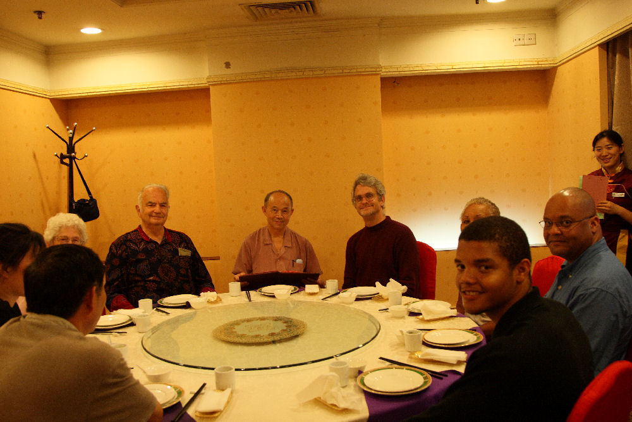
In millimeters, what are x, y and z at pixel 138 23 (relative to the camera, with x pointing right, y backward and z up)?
(-1647, -4500, 1732)

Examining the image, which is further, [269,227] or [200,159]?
[200,159]

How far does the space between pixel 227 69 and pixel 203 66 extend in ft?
1.02

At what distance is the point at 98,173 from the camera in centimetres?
532

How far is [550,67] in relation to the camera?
4.71m

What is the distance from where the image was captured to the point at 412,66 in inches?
187

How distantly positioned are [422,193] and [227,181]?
6.54ft

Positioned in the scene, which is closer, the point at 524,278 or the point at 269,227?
the point at 524,278

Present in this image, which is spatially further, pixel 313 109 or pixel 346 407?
pixel 313 109

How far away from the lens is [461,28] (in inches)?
186

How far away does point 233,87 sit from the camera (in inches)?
187

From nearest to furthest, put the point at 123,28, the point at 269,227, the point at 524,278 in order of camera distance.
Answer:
the point at 524,278 → the point at 269,227 → the point at 123,28

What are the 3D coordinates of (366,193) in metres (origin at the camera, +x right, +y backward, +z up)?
(0.35, -3.40, 0.12)

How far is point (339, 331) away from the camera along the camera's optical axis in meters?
2.15

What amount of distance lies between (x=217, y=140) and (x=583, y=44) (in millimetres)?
3394

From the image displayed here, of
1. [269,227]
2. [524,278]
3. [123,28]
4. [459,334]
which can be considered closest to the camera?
[524,278]

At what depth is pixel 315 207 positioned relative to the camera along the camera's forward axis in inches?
187

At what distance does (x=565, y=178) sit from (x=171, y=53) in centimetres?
407

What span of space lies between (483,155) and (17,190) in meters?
4.63

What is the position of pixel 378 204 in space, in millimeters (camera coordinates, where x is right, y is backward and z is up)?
(437, -3416, 44)

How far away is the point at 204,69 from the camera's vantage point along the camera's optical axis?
16.0 ft

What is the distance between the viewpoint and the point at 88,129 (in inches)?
210

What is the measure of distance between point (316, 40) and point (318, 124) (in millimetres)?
796
